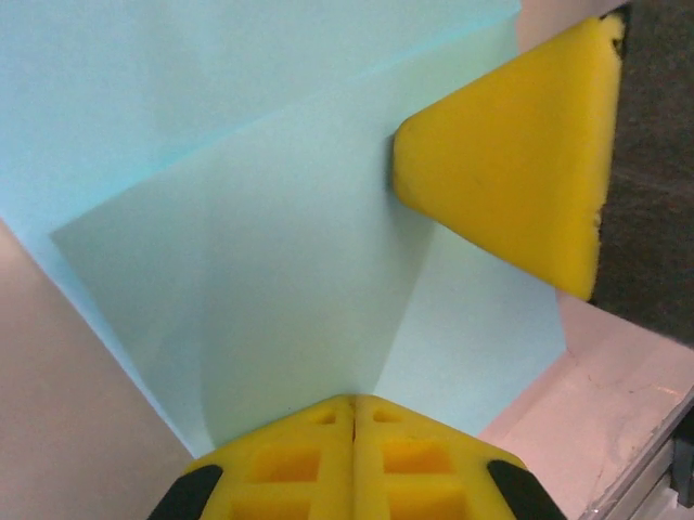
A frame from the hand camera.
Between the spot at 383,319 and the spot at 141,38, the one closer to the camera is the spot at 141,38.
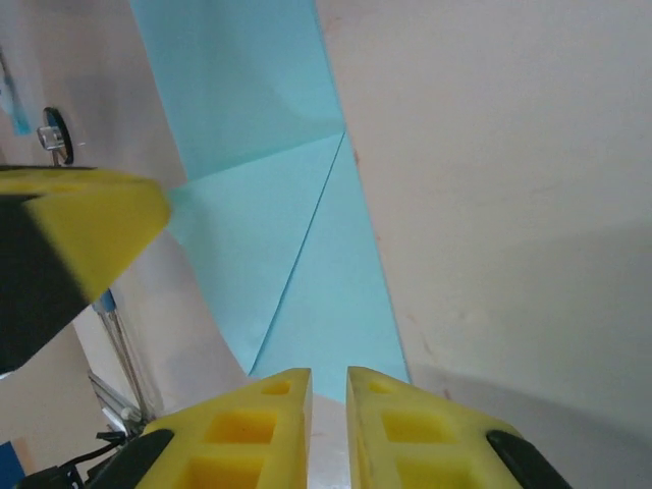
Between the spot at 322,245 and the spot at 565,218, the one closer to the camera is the spot at 565,218.
